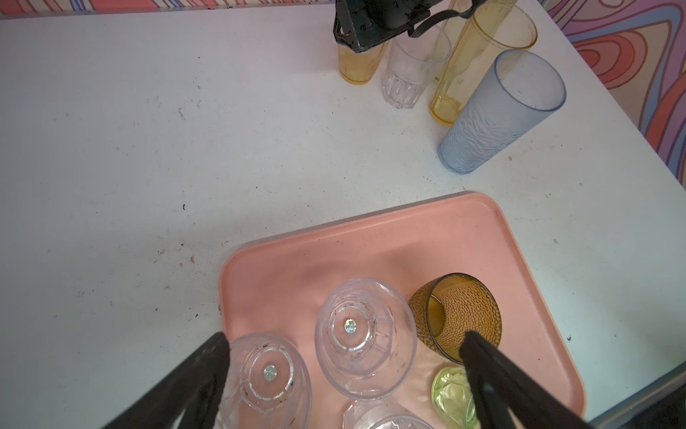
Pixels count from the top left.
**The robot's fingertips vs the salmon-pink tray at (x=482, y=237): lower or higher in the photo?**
lower

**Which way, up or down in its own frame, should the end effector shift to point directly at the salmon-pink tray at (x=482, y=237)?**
down

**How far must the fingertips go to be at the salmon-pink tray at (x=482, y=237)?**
31.2cm

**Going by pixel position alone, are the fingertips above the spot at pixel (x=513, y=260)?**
no

